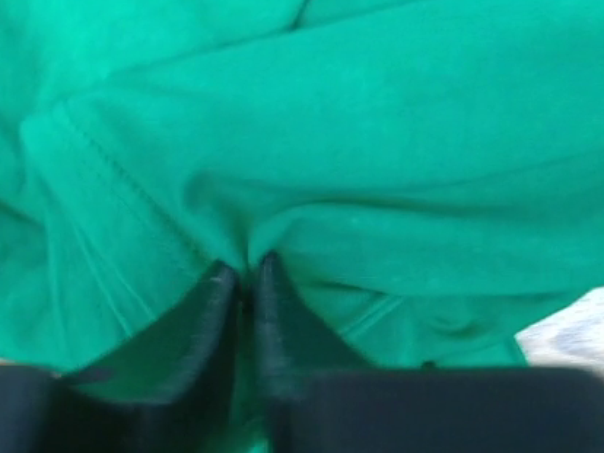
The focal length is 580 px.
<question>What is the depth value of the surface at (282, 22)?
1) 0.152 metres
2) 0.393 metres
3) 0.244 metres</question>
<answer>1</answer>
<question>How far back from the lens is the surface at (537, 77)?
1) 0.082 metres
2) 0.141 metres
3) 0.048 metres</question>
<answer>2</answer>
<question>So how far away from us is the surface at (482, 69) in this picture?
1) 0.096 metres
2) 0.141 metres</question>
<answer>2</answer>
<question>Tell me the distance from the viewpoint to the green t-shirt seen at (382, 133).
1) 0.331 metres
2) 0.219 metres
3) 0.145 metres
4) 0.500 metres</question>
<answer>3</answer>
<question>I need to know which of the surface at (5, 85) and the surface at (441, 16) is farther from the camera.
1) the surface at (441, 16)
2) the surface at (5, 85)</question>
<answer>2</answer>
<question>Can you tell how far the surface at (556, 3) is from the camera?
1) 0.197 metres
2) 0.137 metres</question>
<answer>2</answer>
<question>What's the distance to the surface at (279, 211) from the camera position?
1) 0.155 metres
2) 0.290 metres</question>
<answer>1</answer>
